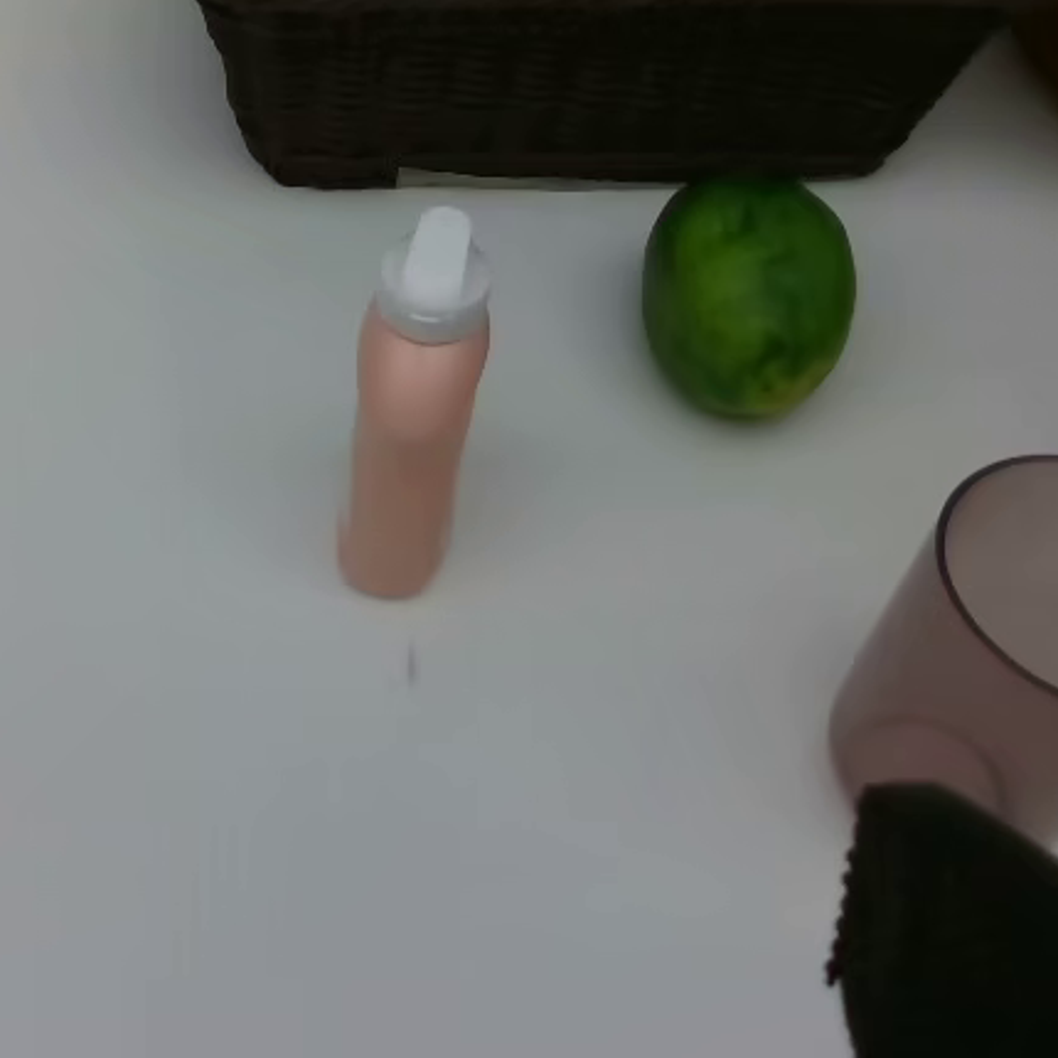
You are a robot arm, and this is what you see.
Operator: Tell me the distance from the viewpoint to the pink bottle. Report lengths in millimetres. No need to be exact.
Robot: 364mm
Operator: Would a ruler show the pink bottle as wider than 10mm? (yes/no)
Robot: Yes
